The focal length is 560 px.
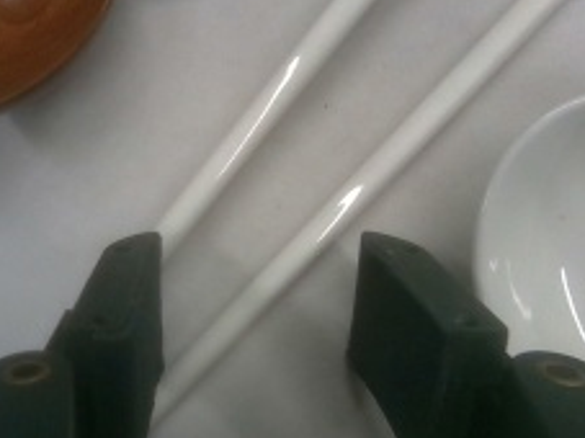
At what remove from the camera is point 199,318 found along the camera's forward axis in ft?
0.360

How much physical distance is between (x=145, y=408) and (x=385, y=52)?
3.56 inches

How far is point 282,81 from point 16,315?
0.246 feet

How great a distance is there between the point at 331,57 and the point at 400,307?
0.067 metres

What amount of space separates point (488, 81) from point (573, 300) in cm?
4.8

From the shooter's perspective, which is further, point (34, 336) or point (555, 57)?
point (555, 57)

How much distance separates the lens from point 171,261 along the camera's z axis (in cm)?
11.2

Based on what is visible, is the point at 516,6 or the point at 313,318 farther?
the point at 516,6

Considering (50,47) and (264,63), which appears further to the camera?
(264,63)

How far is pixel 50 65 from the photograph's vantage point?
96 mm

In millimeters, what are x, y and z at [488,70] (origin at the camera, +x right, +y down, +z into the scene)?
(41, -32, 128)

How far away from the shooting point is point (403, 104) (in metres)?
0.125

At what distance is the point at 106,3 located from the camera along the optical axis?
4.00 inches

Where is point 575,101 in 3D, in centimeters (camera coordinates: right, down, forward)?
(4.6, -1.9, 10.1)

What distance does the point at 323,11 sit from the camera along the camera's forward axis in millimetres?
129

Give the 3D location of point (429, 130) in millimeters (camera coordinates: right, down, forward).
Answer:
(28, -19, 123)

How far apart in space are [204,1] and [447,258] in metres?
0.077

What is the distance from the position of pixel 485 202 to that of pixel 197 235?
0.177ft

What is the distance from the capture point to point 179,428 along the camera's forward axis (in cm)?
10.4

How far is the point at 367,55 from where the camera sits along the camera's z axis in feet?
0.416

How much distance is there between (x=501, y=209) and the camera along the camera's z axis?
0.339 feet
